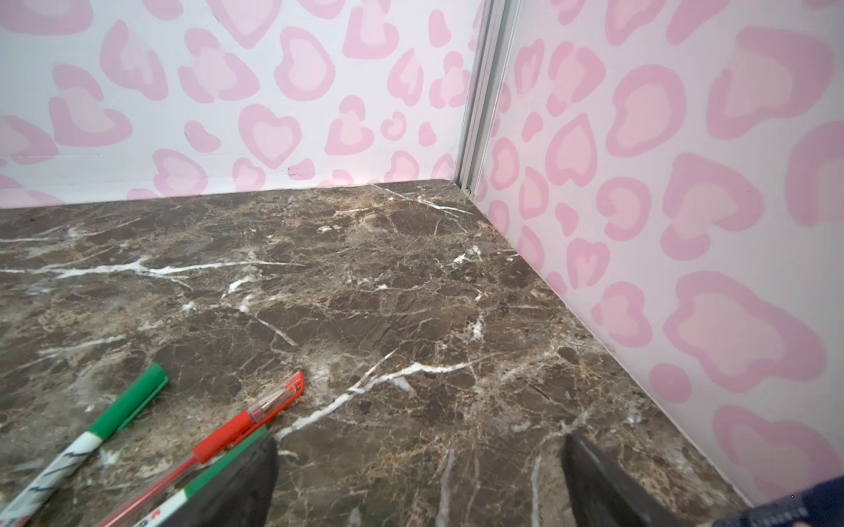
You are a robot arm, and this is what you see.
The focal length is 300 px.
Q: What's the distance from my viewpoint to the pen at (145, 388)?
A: approximately 18.3cm
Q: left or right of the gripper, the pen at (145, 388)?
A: left
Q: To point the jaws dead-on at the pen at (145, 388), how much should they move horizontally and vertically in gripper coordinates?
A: left 16.8cm and down 6.0cm
